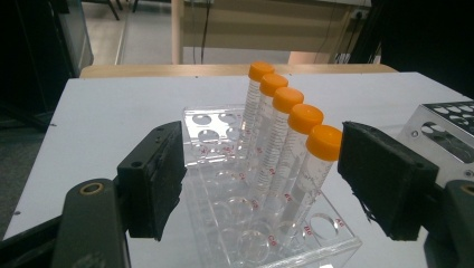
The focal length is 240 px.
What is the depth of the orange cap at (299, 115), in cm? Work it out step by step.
Real span ≈ 1.8 cm
Edge pixels: (290, 111), (316, 124)
Span in the image = sqrt((316 - 290)^2 + (124 - 111)^2) = 29 px
Distance from the camera = focal length * real span / span in the image = 240 * 1.8 / 29 = 14.9 cm
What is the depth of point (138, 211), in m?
0.070
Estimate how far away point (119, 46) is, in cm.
228.9
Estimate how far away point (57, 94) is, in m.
1.232
